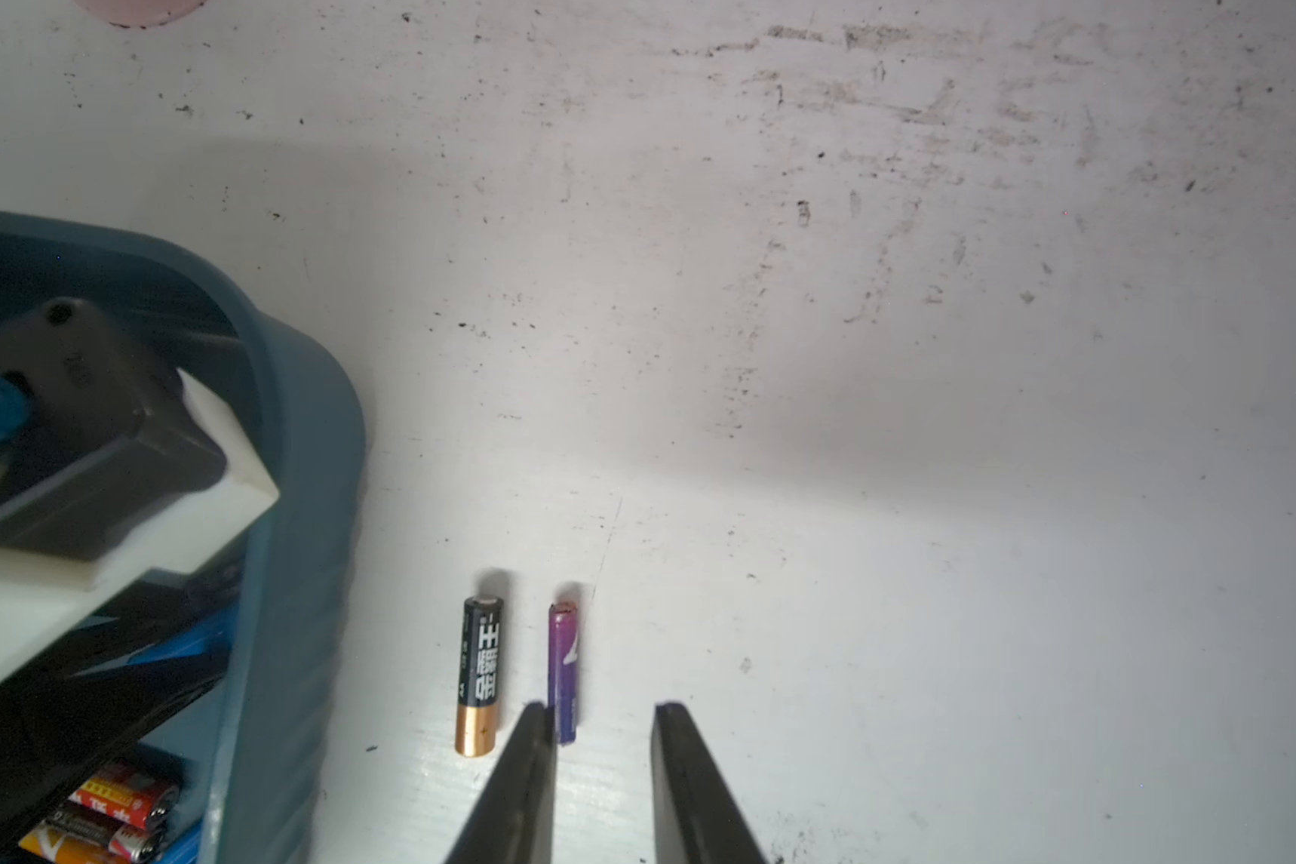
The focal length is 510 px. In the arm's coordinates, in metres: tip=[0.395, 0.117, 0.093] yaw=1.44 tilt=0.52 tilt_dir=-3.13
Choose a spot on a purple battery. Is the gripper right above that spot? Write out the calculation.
Purple battery: pixel (561, 612)
Going straight down, the gripper lands at: (613, 606)
Gap right in the picture ≈ -0.017 m
Gap up in the picture ≈ 0.000 m
Picture right, in the arm's axes = (cos(yaw), sin(yaw)) = (cos(1.44), sin(1.44)) = (0.130, 0.991)
Picture up, in the arm's axes = (-sin(yaw), cos(yaw)) = (-0.991, 0.130)
Move = gap right × picture right + gap up × picture up = -0.017 × (0.130, 0.991) + 0.000 × (-0.991, 0.130) = (-0.002, -0.017) m
Target = tip + move = (0.395, 0.117) + (-0.002, -0.017) = (0.393, 0.100) m
Distance to move = √((-0.002)² + (-0.017)²) = 0.017 m
Lined up (within 0.02 m)? 0.017 < 0.02, so yes
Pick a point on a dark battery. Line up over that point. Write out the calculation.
Dark battery: pixel (476, 732)
Going straight down, the gripper lands at: (613, 606)
Gap right in the picture ≈ -0.045 m
Gap up in the picture ≈ -0.038 m
Picture right, in the arm's axes = (cos(yaw), sin(yaw)) = (cos(1.44), sin(1.44)) = (0.130, 0.991)
Picture up, in the arm's axes = (-sin(yaw), cos(yaw)) = (-0.991, 0.130)
Move = gap right × picture right + gap up × picture up = -0.045 × (0.130, 0.991) + (-0.038) × (-0.991, 0.130) = (0.032, -0.050) m
Target = tip + move = (0.395, 0.117) + (0.032, -0.050) = (0.427, 0.067) m
Distance to move = √(0.032² + (-0.050)²) = 0.059 m
Lined up to begin with (within 0.02 m)? 0.059 ≥ 0.02, so no
